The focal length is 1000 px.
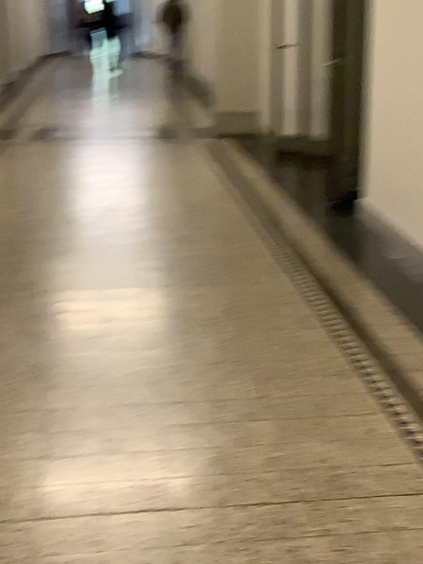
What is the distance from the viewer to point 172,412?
3.64m

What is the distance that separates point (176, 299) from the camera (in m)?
4.94

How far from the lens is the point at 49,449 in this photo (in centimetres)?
334

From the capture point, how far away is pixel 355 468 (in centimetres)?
319

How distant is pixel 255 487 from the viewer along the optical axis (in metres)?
3.07

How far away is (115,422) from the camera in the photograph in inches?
140

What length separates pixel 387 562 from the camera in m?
2.64

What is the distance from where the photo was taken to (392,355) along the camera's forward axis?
13.6 feet
